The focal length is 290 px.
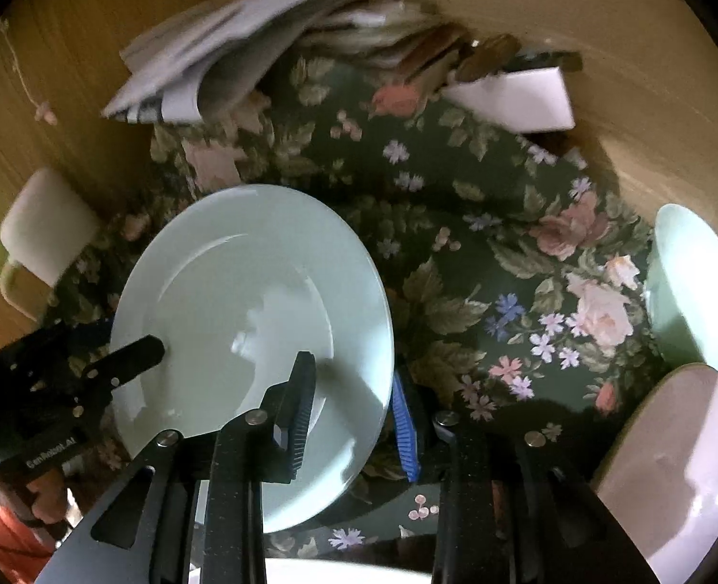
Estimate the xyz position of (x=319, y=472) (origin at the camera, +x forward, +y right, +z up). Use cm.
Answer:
(10.1, -1.5, -7.2)

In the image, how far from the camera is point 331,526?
0.346ft

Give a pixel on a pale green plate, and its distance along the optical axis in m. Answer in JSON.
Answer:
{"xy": [241, 299], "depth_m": 0.141}

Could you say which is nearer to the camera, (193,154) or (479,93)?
(479,93)

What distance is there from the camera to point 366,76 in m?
0.102

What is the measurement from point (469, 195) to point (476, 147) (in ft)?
0.091

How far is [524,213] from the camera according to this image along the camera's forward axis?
13.6cm

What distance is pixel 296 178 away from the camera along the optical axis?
0.154 meters

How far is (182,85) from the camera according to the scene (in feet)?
0.282

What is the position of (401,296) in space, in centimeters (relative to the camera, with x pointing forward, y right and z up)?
(15.3, 2.2, -0.2)

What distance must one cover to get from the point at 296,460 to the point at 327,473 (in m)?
0.038

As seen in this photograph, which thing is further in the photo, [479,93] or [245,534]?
[479,93]

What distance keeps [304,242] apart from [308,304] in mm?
29

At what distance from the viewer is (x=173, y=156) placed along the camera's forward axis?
0.547 ft

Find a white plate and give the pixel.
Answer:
(308,577)

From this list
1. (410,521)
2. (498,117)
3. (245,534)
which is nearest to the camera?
(245,534)

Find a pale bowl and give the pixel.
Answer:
(666, 462)

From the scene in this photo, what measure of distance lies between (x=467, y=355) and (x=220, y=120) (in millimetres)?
180

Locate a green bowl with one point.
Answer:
(690, 280)

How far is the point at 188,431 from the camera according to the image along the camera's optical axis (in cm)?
11.9

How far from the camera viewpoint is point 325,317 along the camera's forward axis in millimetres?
125
